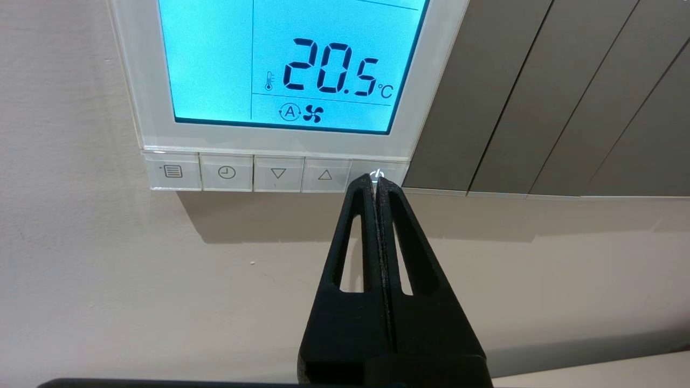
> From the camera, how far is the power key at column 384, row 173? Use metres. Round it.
It's about 0.13 metres away.
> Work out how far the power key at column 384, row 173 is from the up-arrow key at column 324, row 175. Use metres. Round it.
roughly 0.02 metres
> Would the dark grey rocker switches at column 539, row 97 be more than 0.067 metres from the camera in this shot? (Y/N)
Y
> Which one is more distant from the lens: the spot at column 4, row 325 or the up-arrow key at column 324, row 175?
The spot at column 4, row 325.
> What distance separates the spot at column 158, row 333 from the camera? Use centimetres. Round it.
Close to 19 centimetres.
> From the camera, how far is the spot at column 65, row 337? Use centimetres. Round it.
Roughly 18 centimetres from the viewpoint.
